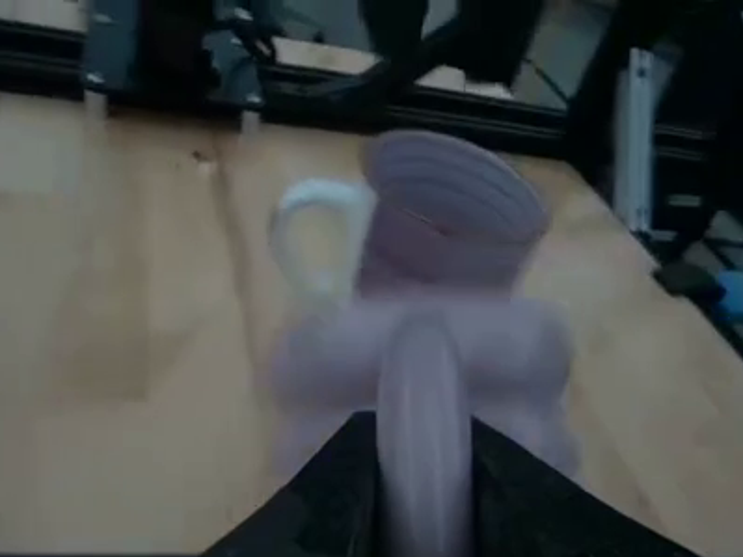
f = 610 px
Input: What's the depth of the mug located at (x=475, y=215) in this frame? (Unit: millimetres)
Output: Roughly 275 mm.
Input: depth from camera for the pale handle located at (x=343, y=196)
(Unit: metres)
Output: Maybe 0.259 m.
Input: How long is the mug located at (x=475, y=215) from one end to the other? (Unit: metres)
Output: Estimated 0.121 m.
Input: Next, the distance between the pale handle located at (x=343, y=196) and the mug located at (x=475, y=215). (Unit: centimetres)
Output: approx 6.2 cm
